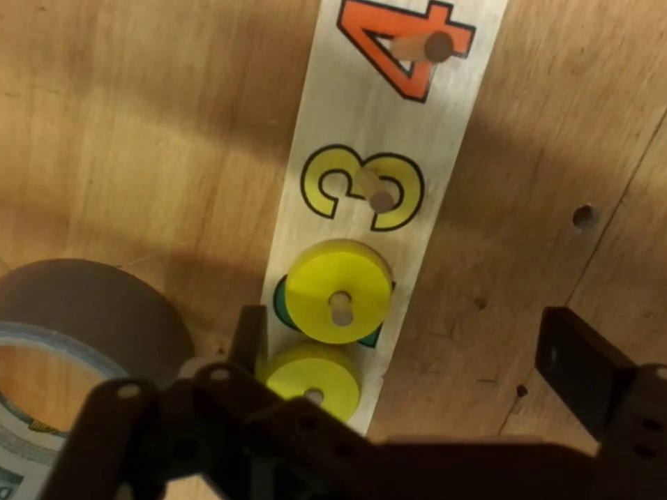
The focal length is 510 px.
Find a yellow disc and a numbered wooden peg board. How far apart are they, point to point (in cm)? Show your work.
Yellow disc: pixel (338, 267), depth ≈ 17.9 cm
Numbered wooden peg board: pixel (385, 105), depth ≈ 17.1 cm
Difference across the image ≈ 5.6 cm
Depth difference = 17.9 - 17.1 = 0.8 cm
Straight-line distance = √(difference across the image² + depth difference²) = √(5.6² + 0.8²) = 5.7 cm
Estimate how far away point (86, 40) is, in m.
0.162
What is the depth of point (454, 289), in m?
0.197
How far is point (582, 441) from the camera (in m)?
0.226
